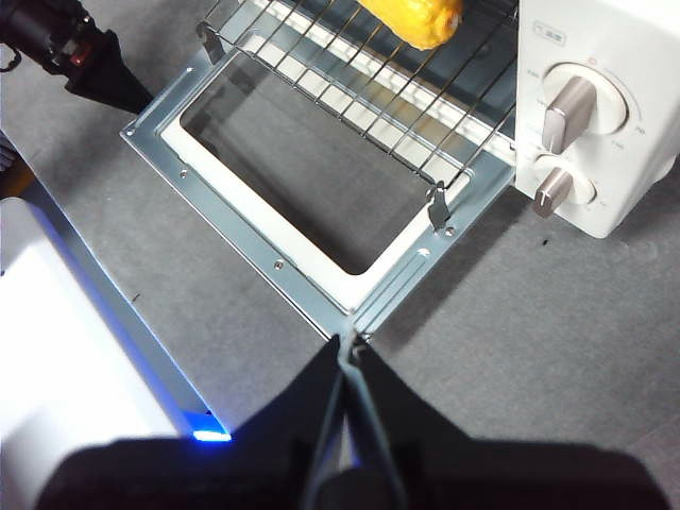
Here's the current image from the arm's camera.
The distance separating the open door seen at (320, 271) and the table seen at (553, 352) is roughly 162 mm.
The segment joining the corn seen at (417, 19) and the spot at pixel (170, 336) has a length of 301 mm.
Comparing the open door seen at (320, 271) with the corn seen at (417, 19), the object at greater depth is the open door.
The table seen at (553, 352) lies at roughly 313 mm from the camera.
The camera sees the spot at pixel (243, 38) at a depth of 427 mm.
